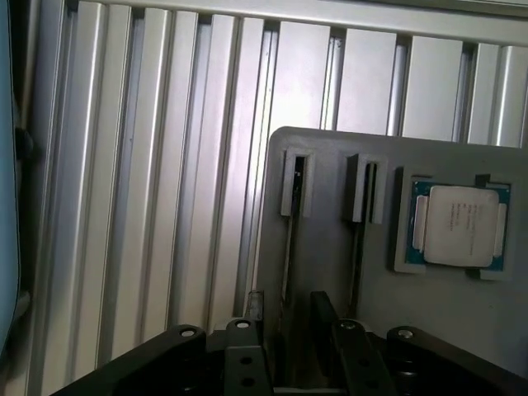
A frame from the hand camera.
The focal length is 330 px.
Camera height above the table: 19.5 centimetres.
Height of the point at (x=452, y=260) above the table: 2.2 centimetres.
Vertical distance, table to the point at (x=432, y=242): 2.3 centimetres.
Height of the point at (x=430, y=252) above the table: 2.2 centimetres.
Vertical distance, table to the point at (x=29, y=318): 0.0 centimetres.
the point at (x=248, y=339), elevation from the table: 9.8 centimetres.
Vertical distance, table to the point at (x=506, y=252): 2.0 centimetres.
